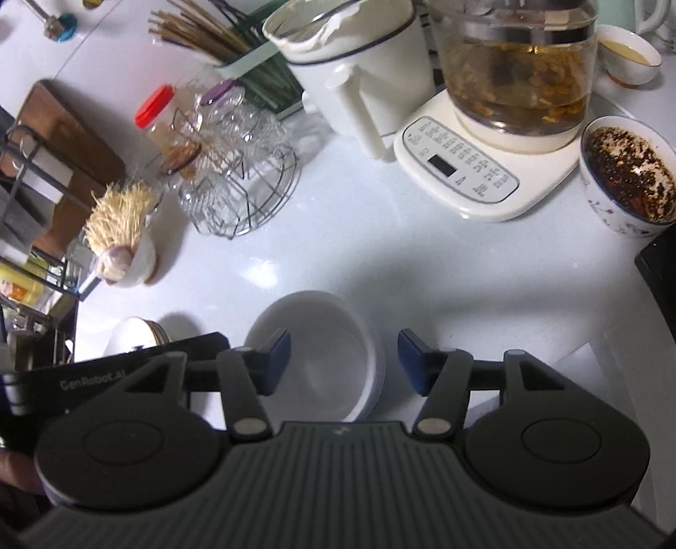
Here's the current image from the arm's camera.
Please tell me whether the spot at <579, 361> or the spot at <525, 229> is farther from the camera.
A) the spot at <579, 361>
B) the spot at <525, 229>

B

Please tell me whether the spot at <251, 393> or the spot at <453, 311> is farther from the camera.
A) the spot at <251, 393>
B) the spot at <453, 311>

B

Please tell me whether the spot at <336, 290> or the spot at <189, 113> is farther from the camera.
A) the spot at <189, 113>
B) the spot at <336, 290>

A

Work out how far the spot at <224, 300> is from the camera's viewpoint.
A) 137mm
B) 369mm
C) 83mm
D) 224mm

B

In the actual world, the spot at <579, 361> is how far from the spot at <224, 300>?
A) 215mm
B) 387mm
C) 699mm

B

